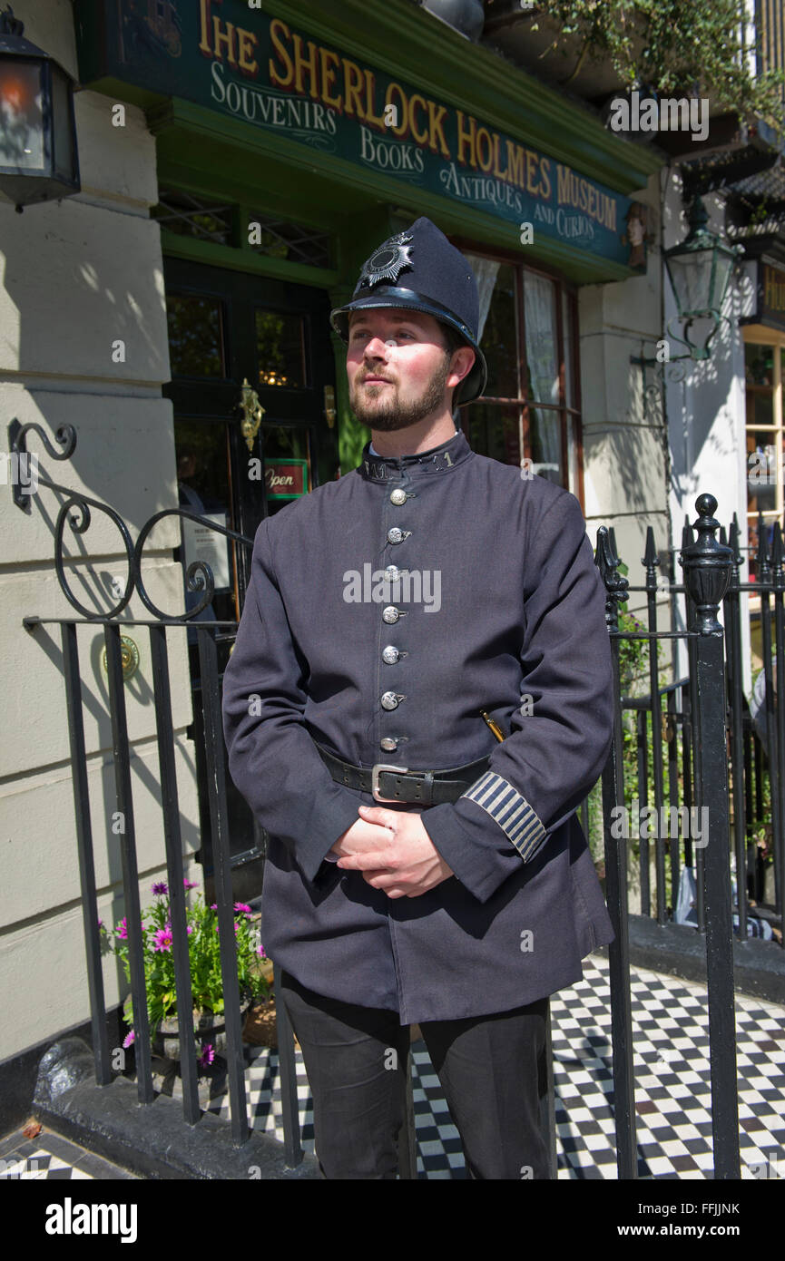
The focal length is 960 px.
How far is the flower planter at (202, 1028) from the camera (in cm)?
270.5
